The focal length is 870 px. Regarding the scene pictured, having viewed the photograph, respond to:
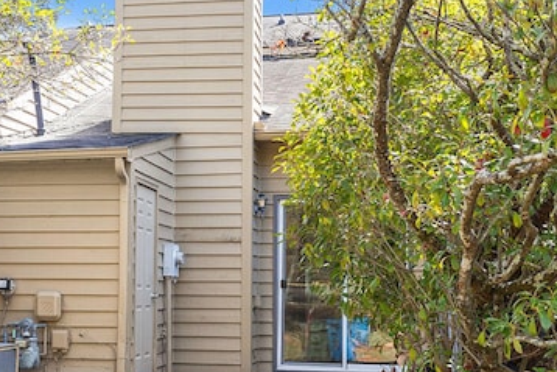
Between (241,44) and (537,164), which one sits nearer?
(537,164)

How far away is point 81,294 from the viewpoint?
7.83 metres

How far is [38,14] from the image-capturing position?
16.9 ft

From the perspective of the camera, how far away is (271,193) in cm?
936

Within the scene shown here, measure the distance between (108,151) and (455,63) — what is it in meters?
3.64

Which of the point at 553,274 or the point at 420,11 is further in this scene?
the point at 420,11

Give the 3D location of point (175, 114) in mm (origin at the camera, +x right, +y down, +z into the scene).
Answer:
(-1093, -756, 9154)

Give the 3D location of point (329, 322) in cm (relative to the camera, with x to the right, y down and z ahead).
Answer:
(52, 143, 916)

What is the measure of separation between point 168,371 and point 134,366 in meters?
0.96

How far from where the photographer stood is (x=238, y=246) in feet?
29.5

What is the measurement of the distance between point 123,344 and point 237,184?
87.1 inches

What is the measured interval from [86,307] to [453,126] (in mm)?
4321

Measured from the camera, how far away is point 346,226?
4.96 metres

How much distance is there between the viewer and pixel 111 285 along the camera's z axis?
306 inches

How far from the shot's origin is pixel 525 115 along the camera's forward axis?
292 cm

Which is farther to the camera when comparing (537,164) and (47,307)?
(47,307)

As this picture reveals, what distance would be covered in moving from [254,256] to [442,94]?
183 inches

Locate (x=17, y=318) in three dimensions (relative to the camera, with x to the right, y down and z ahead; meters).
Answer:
(-2.42, 1.23, 7.90)

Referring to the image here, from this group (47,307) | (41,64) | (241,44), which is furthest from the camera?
(241,44)

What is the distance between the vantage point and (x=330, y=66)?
5.65 metres

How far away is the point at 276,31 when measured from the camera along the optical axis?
1299 centimetres

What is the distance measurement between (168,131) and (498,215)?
18.7 feet

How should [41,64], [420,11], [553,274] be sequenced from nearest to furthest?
[553,274] → [420,11] → [41,64]
